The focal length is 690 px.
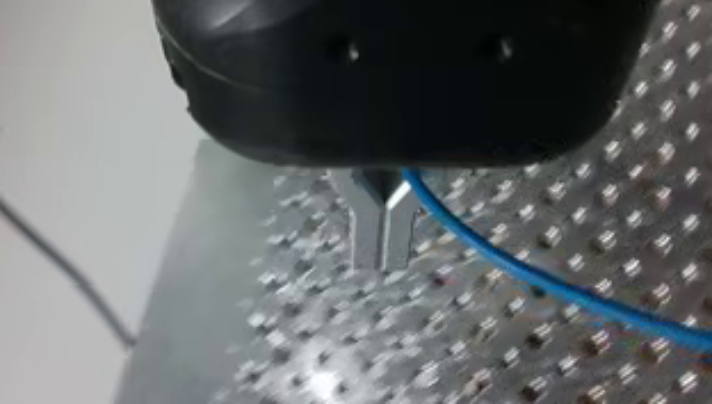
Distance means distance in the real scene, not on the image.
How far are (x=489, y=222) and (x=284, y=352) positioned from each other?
0.339 ft

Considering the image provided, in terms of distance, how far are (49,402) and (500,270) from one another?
22.0cm

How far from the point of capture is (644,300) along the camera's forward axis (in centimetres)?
26.7

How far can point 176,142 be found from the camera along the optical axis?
37.4 cm

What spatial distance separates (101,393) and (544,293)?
204 millimetres

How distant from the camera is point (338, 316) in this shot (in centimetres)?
29.7

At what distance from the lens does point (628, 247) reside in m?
0.28

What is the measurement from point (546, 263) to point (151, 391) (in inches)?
6.97

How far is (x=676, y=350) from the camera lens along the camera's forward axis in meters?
0.26

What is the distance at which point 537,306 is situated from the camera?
0.904ft

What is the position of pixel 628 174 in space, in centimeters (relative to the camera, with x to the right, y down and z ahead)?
(11.1, -1.1, 28.9)

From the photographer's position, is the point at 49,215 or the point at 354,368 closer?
the point at 354,368

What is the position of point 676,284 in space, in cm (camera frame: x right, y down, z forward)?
(12.0, 3.1, 26.6)

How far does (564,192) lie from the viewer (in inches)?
11.53

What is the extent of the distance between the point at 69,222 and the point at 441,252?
206 millimetres

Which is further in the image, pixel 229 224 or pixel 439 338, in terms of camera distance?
pixel 229 224

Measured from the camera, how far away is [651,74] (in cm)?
30.5

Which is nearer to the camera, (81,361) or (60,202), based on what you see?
(81,361)

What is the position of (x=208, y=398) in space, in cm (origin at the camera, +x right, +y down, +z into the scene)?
(-6.3, 8.4, 29.2)

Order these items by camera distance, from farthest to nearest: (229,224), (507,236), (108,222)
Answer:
(108,222) → (229,224) → (507,236)

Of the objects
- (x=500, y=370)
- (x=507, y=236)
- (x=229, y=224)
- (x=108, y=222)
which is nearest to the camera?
(x=500, y=370)

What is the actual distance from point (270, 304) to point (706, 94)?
0.20 meters

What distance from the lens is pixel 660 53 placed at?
30.8cm
